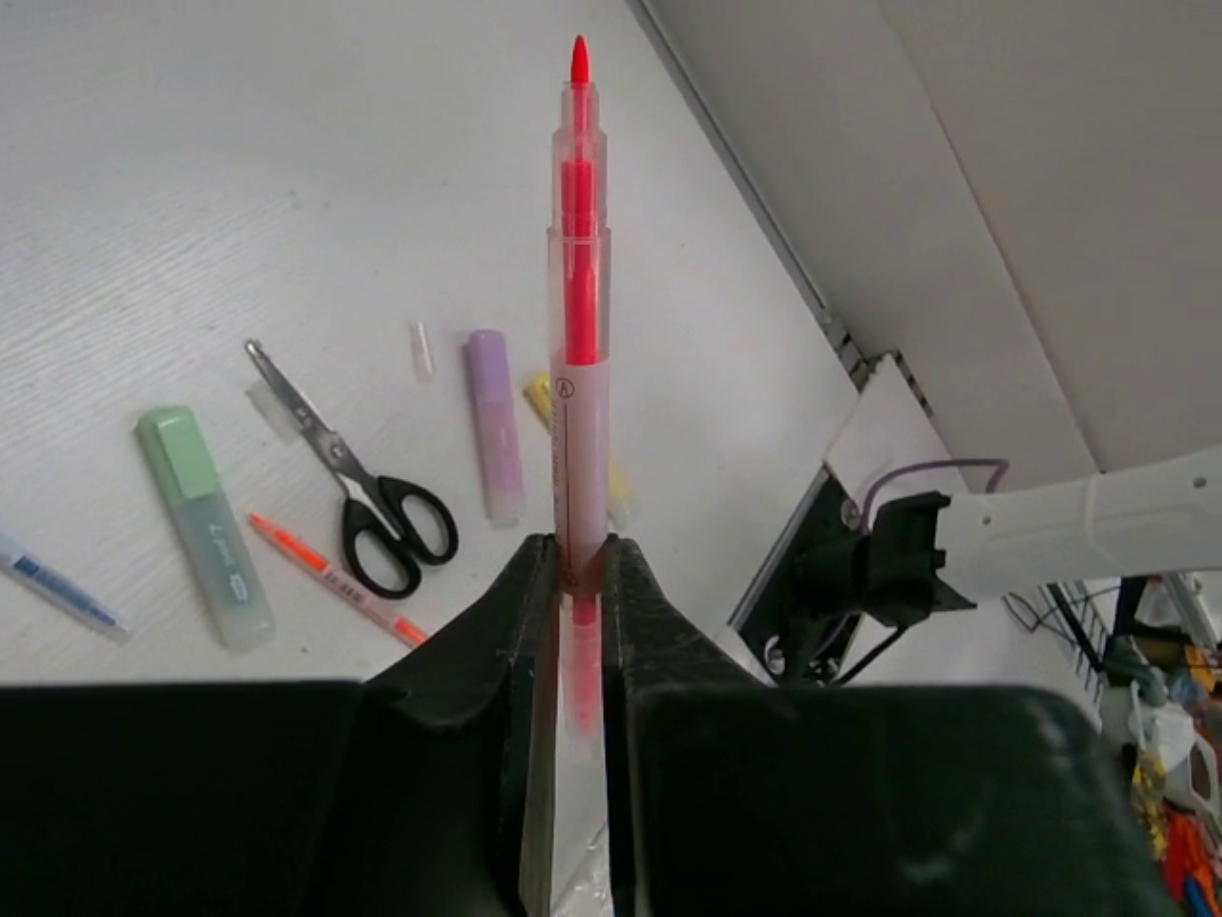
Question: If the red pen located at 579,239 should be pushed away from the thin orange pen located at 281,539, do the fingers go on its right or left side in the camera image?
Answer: left

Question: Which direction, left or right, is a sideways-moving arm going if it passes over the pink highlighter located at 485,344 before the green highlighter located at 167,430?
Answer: left

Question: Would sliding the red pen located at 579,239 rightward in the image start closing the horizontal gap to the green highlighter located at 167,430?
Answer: no

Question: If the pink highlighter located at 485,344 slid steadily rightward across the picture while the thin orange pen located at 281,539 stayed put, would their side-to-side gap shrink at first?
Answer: no

